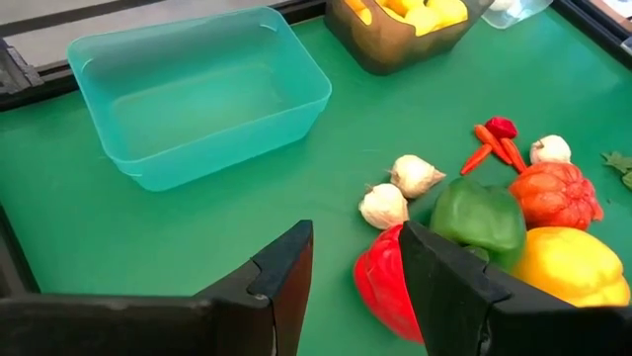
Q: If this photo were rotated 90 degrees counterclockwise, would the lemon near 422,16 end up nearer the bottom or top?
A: top
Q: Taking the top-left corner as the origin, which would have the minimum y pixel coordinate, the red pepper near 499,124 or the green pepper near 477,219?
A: the red pepper
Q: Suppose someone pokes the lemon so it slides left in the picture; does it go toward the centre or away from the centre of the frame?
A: toward the centre
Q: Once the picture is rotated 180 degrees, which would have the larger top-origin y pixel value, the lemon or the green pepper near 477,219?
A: the lemon
